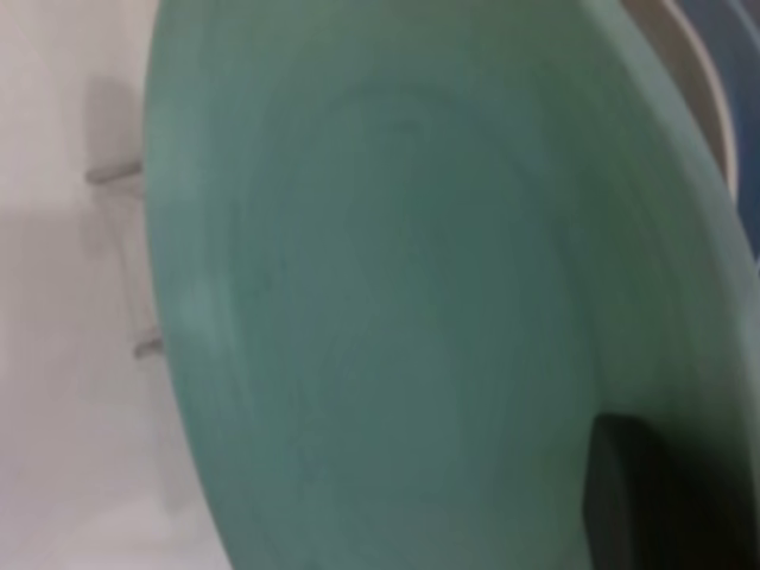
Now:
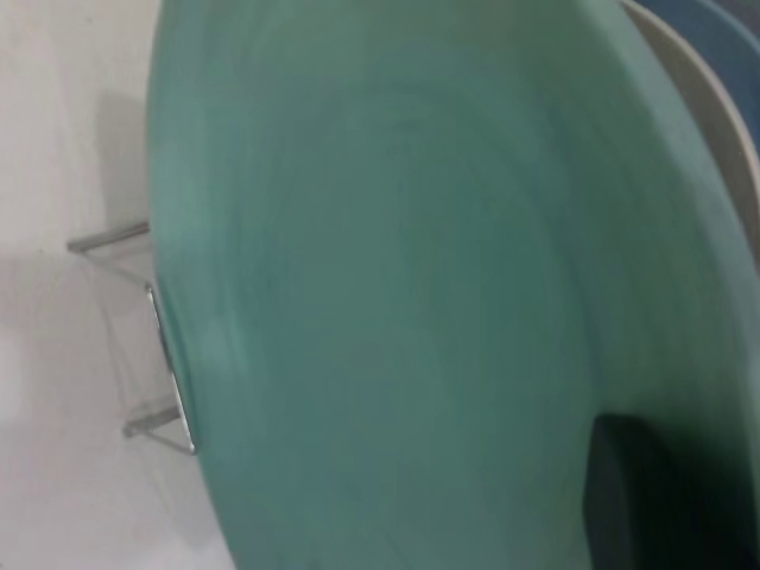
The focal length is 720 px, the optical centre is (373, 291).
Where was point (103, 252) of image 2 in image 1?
[115, 188]
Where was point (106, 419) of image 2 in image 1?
[116, 345]
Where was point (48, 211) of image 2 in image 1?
[63, 148]
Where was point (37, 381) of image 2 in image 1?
[53, 307]
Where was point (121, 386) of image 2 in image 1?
[130, 315]
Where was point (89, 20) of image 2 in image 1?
out of view
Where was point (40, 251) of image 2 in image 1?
[57, 184]
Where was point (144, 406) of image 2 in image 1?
[151, 335]
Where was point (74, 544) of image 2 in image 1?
[85, 458]
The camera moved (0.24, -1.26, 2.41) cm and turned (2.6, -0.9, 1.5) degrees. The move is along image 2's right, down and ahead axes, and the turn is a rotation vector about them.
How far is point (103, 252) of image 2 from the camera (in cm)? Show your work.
Same point in image 1: (115, 188)
Lens distortion: small
Without the rotation = (115, 188) rotated by (-2.6, 0.9, -1.5) degrees = (127, 228)
Disparity in x = 127 - 103 = 24 px
Pixels from centre = 127 - 373 = -246 px
Depth = (focal length × move right - pixels from centre × move ahead) / disparity = (720 × 0.24 - (-246) × 2.41) / 24 = (172.8 - (-592.86)) / 24 = 765.66 / 24 = 31.9 cm
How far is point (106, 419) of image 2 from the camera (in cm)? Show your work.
Same point in image 1: (116, 345)
Lens distortion: small
Without the rotation = (116, 345) rotated by (-2.6, 0.9, -1.5) degrees = (129, 384)
Disparity in y = 384 - 419 = -35 px
Pixels from centre = 384 - 291 = 93 px
Depth = (focal length × move down - pixels from centre × move ahead) / disparity = (720 × (-1.26) - 93 × 2.41) / (-35) = (-907.2 - 224.13) / (-35) = -1131.33 / (-35) = 32.3 cm
